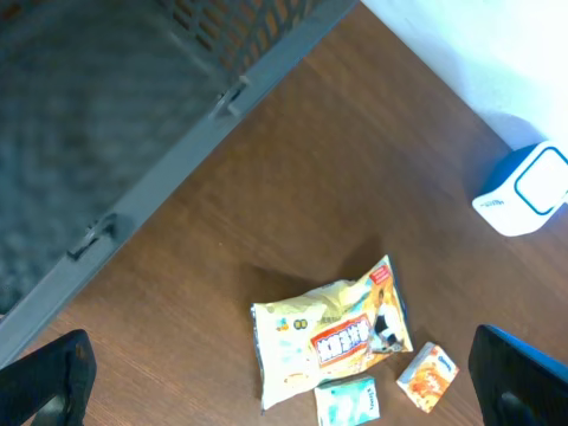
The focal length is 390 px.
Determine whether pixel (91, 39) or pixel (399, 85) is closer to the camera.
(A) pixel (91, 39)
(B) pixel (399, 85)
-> A
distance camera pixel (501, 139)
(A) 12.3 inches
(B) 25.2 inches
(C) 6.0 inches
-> B
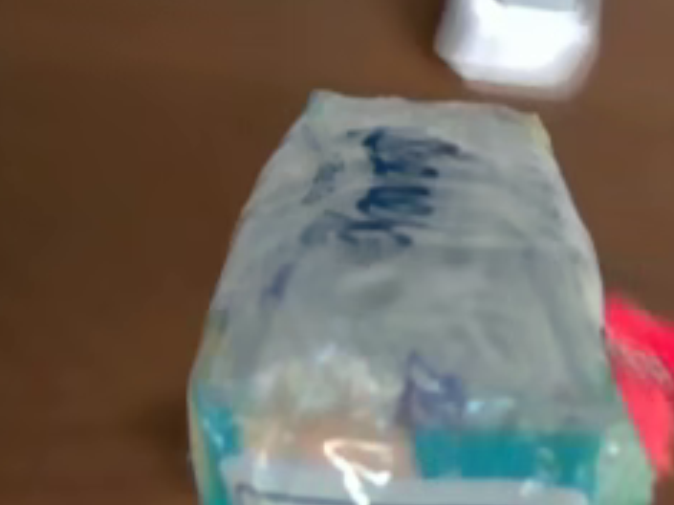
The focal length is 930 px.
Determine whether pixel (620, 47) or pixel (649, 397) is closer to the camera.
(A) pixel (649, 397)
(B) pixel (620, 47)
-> A
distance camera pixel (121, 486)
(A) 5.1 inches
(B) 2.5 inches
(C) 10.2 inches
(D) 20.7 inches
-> D
